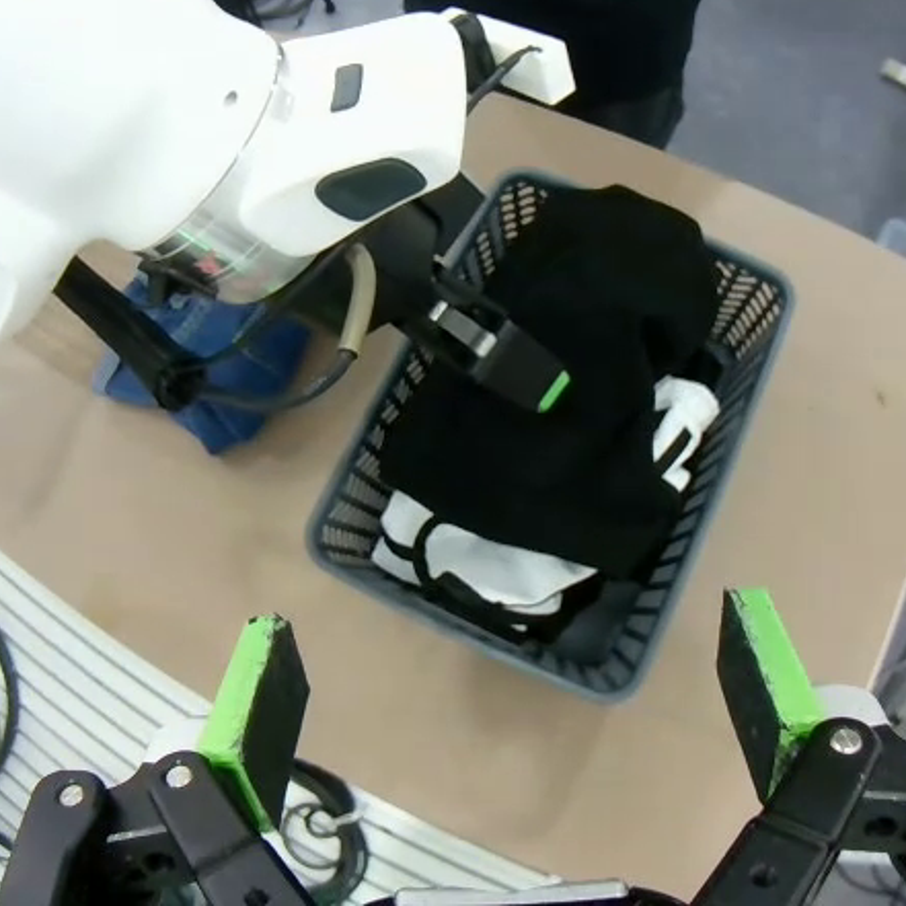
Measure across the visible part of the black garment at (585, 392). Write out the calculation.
Physical size ~ 22.2 cm
Edges: (491, 536), (697, 224)
Apparent size = sqrt((697 - 491)**2 + (536 - 224)**2) = 374 px
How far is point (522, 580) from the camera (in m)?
0.44
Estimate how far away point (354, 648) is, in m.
0.54
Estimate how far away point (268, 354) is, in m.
0.55
